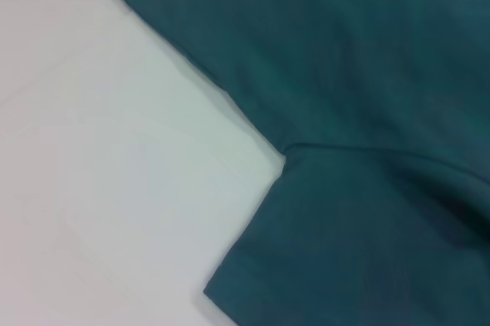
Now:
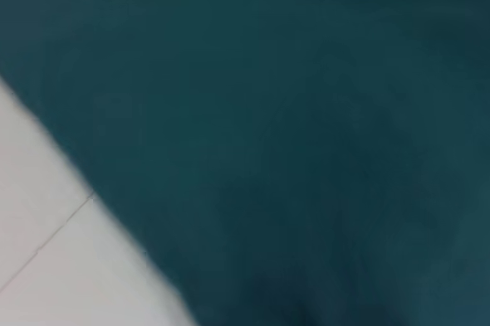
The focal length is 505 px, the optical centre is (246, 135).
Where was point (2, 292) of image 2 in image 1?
[0, 99]
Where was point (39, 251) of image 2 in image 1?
[49, 63]
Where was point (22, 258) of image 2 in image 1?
[29, 69]
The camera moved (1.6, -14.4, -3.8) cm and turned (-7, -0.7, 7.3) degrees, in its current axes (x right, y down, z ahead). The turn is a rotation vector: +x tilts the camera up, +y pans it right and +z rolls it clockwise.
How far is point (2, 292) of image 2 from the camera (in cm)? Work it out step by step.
Same point in image 1: (0, 99)
Lens distortion: small
Without the rotation = (0, 99) rotated by (7, 0.7, -7.3) degrees = (-2, 68)
Shift in y = 68 - 292 = -224 px
Pixels from centre = 68 - 135 = -67 px
Depth = (focal length * move down - pixels from centre * move ahead) / shift = (505 * (-14.4) - (-67) * (-3.8)) / (-224) = (-7272 - 254.6) / (-224) = -7526.6 / (-224) = 33.6 cm
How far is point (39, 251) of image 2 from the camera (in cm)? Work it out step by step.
Same point in image 1: (49, 63)
Lens distortion: small
Without the rotation = (49, 63) rotated by (7, 0.7, -7.3) degrees = (40, 25)
Shift in y = 25 - 251 = -226 px
Pixels from centre = 25 - 135 = -110 px
Depth = (focal length * move down - pixels from centre * move ahead) / shift = (505 * (-14.4) - (-110) * (-3.8)) / (-226) = (-7272 - 418) / (-226) = -7690 / (-226) = 34.0 cm
